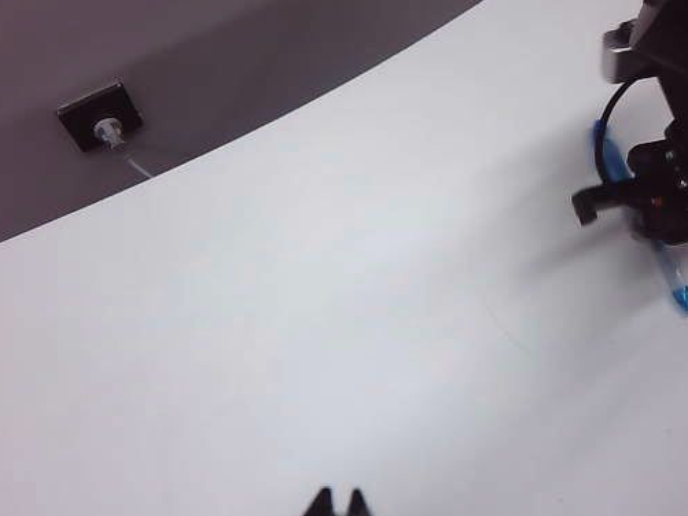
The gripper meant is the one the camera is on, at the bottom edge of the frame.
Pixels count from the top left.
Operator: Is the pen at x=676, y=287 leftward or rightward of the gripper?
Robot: Right
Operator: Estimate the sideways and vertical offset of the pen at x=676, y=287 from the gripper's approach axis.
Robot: Right: 7.3 inches; down: 5.2 inches
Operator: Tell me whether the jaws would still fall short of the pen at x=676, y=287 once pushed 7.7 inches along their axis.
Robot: Yes
